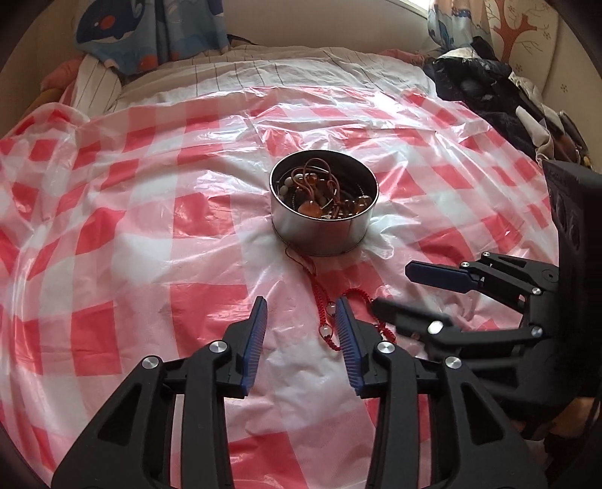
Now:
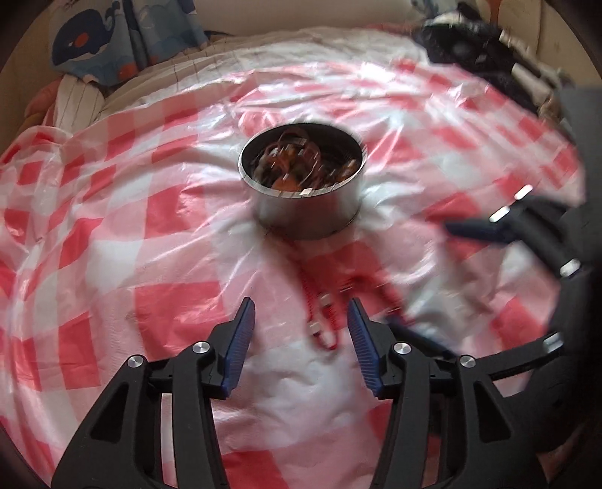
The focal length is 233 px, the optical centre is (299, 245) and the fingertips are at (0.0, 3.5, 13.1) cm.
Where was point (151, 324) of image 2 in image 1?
[185, 318]
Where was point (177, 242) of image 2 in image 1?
[206, 246]
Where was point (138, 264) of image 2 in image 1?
[171, 262]
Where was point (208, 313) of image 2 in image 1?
[238, 312]
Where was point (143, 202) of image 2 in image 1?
[170, 203]
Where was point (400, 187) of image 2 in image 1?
[401, 219]
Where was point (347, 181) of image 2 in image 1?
[362, 212]
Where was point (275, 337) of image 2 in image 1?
[294, 336]
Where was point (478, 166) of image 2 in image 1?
[470, 205]
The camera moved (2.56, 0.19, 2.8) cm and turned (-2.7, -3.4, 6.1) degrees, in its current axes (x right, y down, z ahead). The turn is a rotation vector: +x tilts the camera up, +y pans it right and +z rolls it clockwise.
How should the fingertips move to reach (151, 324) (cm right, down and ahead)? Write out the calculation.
Same point in image 1: (185, 318)
Lens distortion: too large to triangulate
Depth by eye: about 11.1 cm
Right of the camera: about -8.7 cm
Down from the camera: about 4.6 cm
Offset = (right, down, depth) - fingertips = (-8.7, 4.6, 11.1) - (0.0, 3.5, 13.1) = (-8.7, 1.1, -2.0) cm
Is that point where the fingertips would close? no
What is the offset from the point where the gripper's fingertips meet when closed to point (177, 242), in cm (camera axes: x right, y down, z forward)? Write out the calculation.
Same point in image 1: (206, 246)
Lens distortion: too large to triangulate
Depth by eye: about 15.4 cm
Right of the camera: about -9.0 cm
Down from the camera: about -0.2 cm
Offset = (right, down, depth) - fingertips = (-9.0, -0.2, 15.4) - (0.0, 3.5, 13.1) = (-9.0, -3.7, 2.3) cm
Is that point where the fingertips would close? no
